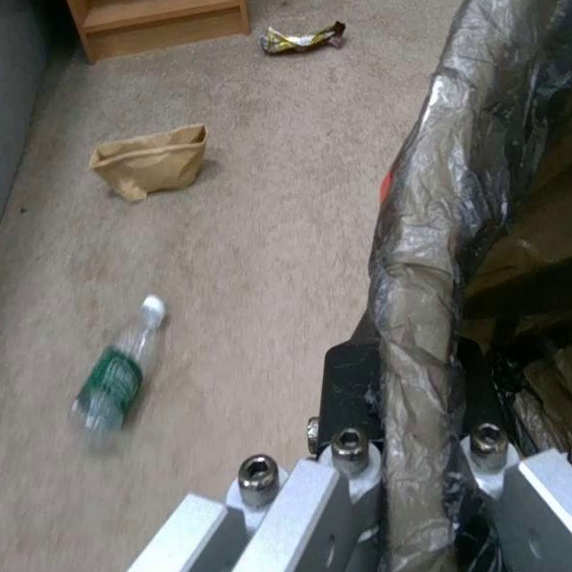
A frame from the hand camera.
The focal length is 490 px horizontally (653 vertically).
Q: Give the depth of the brown paper bag at pixel (x=153, y=162) relative to the camera.
A: The picture puts the brown paper bag at pixel (x=153, y=162) at a depth of 0.797 meters.
Q: Along whichever side is longest, how long is the brown paper bag at pixel (x=153, y=162)?
A: The overall length of the brown paper bag at pixel (x=153, y=162) works out to 0.167 meters.
